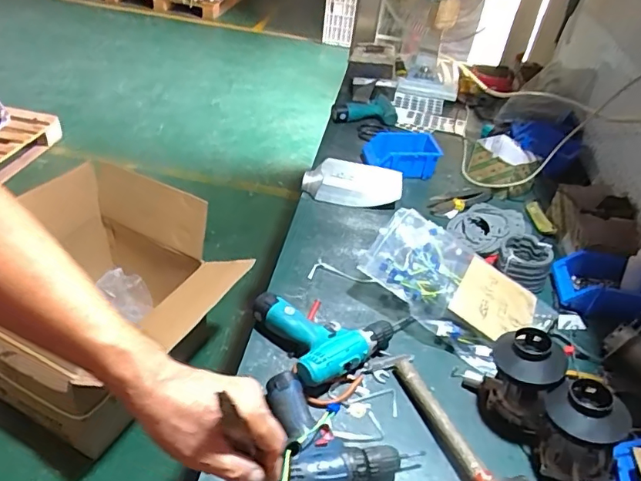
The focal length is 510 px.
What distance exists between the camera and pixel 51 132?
2.484m

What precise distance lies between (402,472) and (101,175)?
4.247ft

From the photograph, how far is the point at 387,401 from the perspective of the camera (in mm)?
804

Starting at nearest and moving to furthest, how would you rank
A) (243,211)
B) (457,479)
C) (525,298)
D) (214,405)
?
(214,405)
(457,479)
(525,298)
(243,211)

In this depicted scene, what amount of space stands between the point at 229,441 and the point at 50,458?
1157 millimetres

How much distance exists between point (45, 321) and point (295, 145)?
8.477 ft

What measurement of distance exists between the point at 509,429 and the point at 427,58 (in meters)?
1.374

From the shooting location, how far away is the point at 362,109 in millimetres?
1561

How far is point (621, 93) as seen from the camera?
3.487 feet

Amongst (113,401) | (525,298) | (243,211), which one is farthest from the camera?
(243,211)

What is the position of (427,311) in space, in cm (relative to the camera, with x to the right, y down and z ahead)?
(19.1, 12.7, 90.5)

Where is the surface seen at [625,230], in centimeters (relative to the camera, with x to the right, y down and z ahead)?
(66.5, -2.1, 110.5)

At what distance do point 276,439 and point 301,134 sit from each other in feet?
8.547

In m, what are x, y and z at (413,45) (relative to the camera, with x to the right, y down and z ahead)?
(0.363, -0.764, 1.981)

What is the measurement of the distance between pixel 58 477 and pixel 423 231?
3.634 ft

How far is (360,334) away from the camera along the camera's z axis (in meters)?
0.832

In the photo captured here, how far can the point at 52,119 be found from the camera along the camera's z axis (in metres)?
2.437

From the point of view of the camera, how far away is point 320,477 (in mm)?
648

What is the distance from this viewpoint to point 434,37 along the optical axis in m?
1.759

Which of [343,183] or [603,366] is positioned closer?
[603,366]

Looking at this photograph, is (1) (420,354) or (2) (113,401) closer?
(1) (420,354)

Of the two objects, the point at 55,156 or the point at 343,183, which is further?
the point at 55,156

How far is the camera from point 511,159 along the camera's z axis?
1285 millimetres
